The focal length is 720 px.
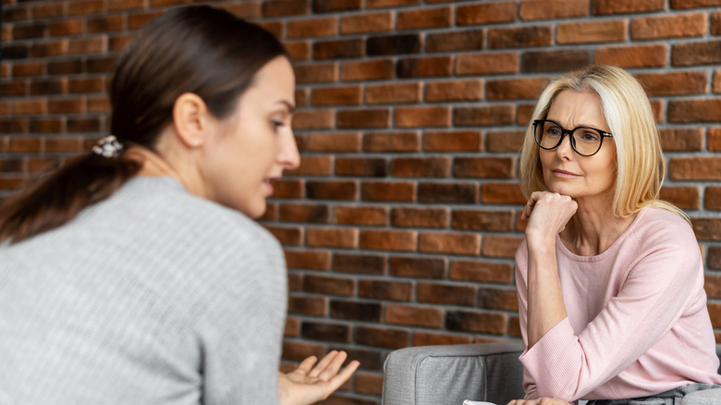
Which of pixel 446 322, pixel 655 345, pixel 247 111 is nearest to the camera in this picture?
pixel 247 111

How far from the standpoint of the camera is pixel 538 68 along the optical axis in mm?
2398

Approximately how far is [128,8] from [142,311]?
2.58m

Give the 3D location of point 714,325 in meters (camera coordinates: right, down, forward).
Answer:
(1.06, 0.37, 2.15)

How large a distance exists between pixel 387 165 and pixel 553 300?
1129 millimetres

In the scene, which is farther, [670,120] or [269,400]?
[670,120]

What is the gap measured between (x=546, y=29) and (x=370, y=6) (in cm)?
68

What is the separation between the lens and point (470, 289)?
8.27 ft

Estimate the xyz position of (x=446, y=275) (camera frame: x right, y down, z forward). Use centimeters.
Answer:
(30, 26, 256)

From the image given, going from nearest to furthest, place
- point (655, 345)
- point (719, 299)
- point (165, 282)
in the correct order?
point (165, 282) < point (655, 345) < point (719, 299)

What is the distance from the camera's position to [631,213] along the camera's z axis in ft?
5.80

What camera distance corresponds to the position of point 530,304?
5.53 ft

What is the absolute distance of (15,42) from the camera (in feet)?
11.2

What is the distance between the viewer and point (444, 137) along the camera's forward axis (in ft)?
8.40

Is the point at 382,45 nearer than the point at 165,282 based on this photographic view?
No

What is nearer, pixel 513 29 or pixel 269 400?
pixel 269 400

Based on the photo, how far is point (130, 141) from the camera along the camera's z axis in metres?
1.09

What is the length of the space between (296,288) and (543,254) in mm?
1350

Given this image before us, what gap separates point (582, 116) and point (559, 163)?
0.42 ft

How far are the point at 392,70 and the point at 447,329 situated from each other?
96cm

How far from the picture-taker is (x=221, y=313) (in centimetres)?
90

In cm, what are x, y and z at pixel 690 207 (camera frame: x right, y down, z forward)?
(100, 2, 218)

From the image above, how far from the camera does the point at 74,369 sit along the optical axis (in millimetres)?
874
